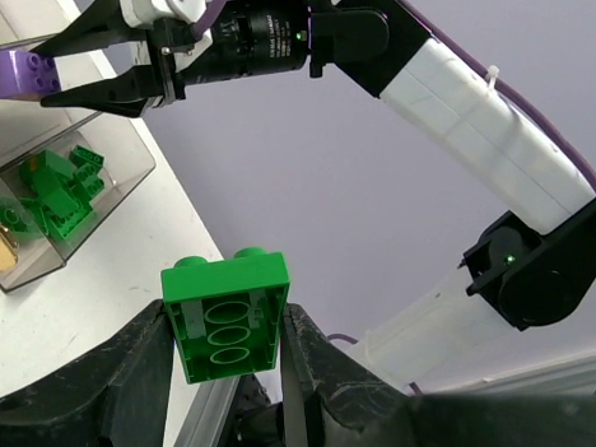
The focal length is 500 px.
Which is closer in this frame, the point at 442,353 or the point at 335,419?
the point at 335,419

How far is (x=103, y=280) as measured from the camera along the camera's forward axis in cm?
48.1

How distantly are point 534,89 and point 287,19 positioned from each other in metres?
0.450

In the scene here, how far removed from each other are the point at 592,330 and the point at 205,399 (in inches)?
24.59

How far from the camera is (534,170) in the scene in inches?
16.06

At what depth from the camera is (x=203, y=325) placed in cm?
13.8

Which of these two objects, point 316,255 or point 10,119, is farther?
point 316,255

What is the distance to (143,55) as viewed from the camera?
35.1cm

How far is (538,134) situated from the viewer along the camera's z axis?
0.402 metres

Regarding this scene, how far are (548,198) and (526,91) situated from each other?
33.5cm

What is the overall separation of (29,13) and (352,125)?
0.431 m

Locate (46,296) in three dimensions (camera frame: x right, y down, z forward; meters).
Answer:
(-0.214, 0.061, 0.402)

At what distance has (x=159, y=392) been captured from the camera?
116 mm

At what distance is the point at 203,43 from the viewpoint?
346 mm

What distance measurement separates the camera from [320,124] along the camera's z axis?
740 mm

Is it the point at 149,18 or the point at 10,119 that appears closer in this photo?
the point at 149,18

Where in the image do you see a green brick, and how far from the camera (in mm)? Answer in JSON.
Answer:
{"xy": [227, 316], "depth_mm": 136}

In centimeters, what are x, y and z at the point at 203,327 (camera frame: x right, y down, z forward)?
(-2.7, 3.0, 13.9)
